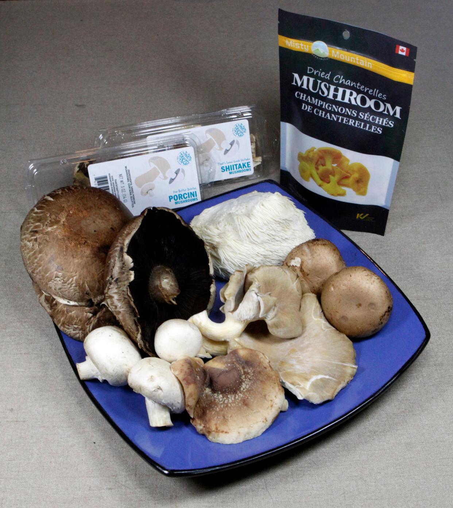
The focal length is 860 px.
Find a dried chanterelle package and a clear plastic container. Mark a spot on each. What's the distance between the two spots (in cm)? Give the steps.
Dried chanterelle package: at (342, 116), depth ~ 77.1 cm
Clear plastic container: at (130, 171), depth ~ 83.6 cm
Difference across the image ~ 20.3 cm
Depth difference = 83.6 - 77.1 = 6.5 cm
Total distance = sqrt(difference across the image**2 + depth difference**2) = sqrt(20.3**2 + 6.5**2) = 21.3 cm
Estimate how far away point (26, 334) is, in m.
0.772
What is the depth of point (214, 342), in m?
0.691
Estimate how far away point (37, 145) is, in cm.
97.3
